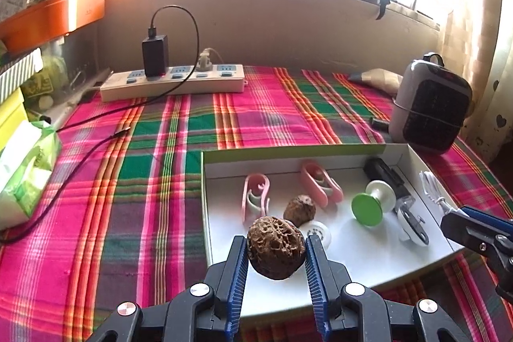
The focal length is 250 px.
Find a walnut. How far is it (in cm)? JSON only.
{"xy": [276, 244], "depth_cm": 10.4}
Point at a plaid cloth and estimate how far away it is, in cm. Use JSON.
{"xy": [121, 235], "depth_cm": 17.7}
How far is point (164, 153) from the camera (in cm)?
25.5
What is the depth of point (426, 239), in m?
0.194
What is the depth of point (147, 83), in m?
0.335
